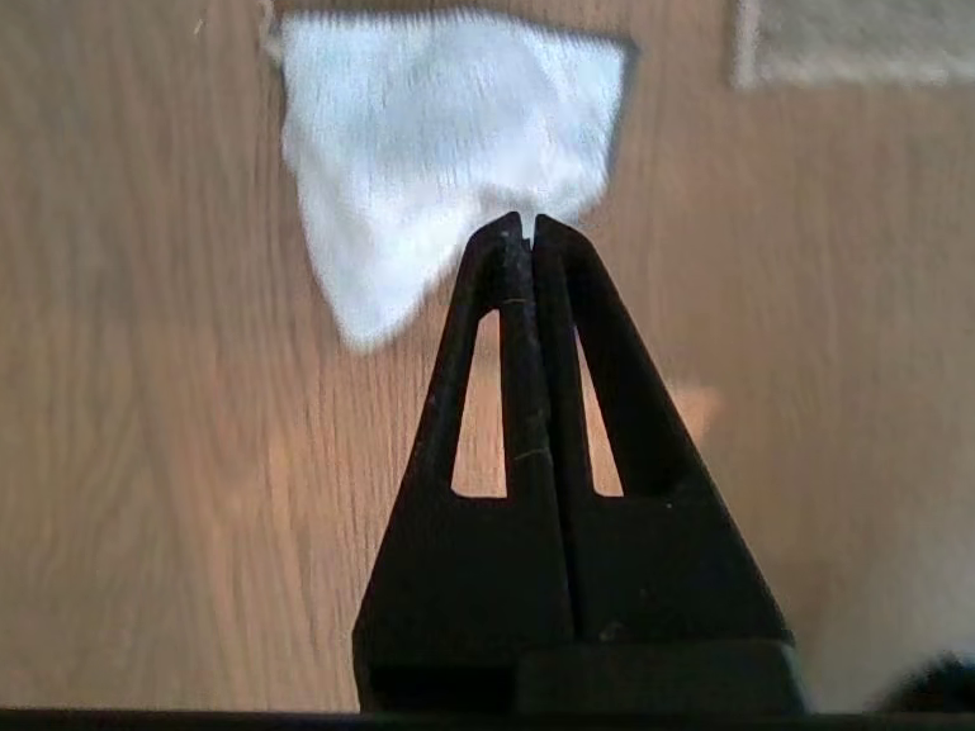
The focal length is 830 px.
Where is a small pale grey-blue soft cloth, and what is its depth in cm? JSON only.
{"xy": [430, 137], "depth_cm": 31.3}
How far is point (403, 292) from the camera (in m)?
0.362
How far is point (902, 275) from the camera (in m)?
0.423
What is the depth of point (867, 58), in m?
0.370
